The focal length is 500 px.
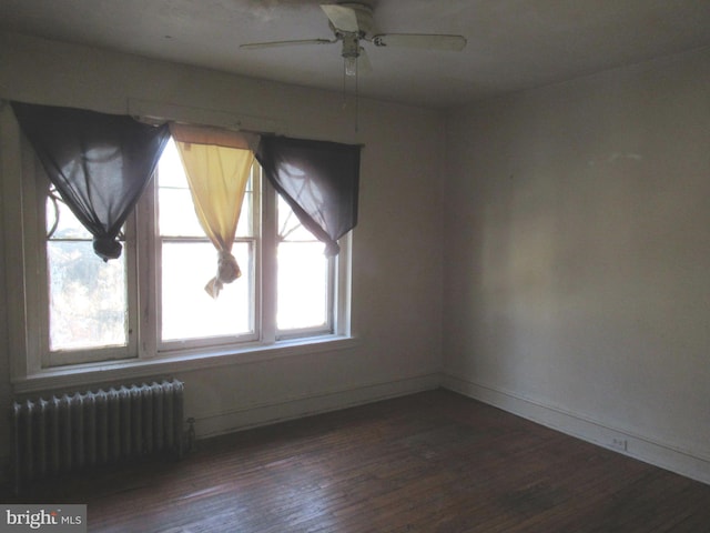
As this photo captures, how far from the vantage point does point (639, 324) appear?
339 centimetres

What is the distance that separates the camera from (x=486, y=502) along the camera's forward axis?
9.45 ft

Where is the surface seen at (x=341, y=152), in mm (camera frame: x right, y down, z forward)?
(-117, -959, 4195)

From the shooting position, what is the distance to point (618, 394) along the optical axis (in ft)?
11.6

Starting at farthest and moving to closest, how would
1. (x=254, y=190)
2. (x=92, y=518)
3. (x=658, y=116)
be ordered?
(x=254, y=190) > (x=658, y=116) > (x=92, y=518)

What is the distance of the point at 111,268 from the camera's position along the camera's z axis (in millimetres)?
3383

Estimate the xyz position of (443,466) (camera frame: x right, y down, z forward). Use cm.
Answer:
(59, 133, 330)

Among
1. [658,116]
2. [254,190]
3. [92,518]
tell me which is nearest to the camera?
[92,518]

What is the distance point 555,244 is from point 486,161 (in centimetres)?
102

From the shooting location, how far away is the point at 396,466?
3303mm

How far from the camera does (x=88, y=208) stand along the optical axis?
124 inches

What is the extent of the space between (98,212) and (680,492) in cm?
399

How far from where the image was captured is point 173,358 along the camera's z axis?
359 cm

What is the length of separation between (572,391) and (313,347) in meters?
2.06

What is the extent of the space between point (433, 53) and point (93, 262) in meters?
2.63

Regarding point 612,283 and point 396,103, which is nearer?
point 612,283

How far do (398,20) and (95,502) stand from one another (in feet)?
10.4

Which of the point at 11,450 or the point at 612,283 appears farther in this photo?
the point at 612,283

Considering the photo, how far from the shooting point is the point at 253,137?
3.78m

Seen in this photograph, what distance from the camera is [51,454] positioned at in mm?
3000

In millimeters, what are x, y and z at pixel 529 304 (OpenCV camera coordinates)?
(1441, 316, 4102)

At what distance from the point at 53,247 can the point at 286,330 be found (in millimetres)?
1796

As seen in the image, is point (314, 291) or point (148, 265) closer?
point (148, 265)
